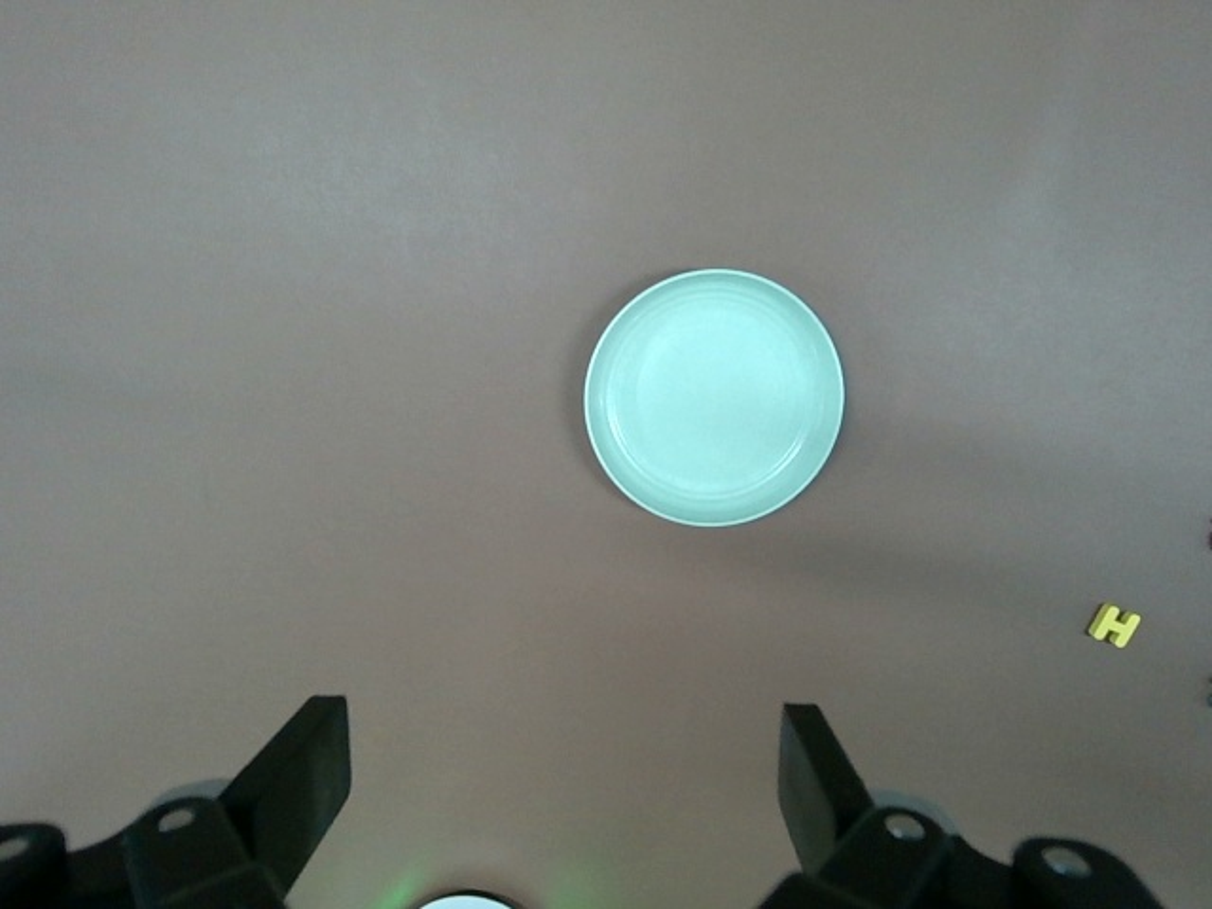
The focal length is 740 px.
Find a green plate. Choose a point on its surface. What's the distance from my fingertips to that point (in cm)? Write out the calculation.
Where the fingertips would meet: at (565, 740), depth ~ 16.4 cm
Green plate: at (712, 383), depth ~ 58.6 cm
Ahead = object depth - fingertip depth = 58.6 - 16.4 = 42.2 cm
Right of the fingertips ~ 9.1 cm
Down from the fingertips ~ -12.5 cm
Total distance = sqrt(ahead**2 + right**2 + down**2) = sqrt(42.2**2 + 9.1**2 + (-12.5)**2) = 44.9 cm
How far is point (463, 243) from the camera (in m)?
0.569
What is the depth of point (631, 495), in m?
0.587
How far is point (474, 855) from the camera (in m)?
0.689
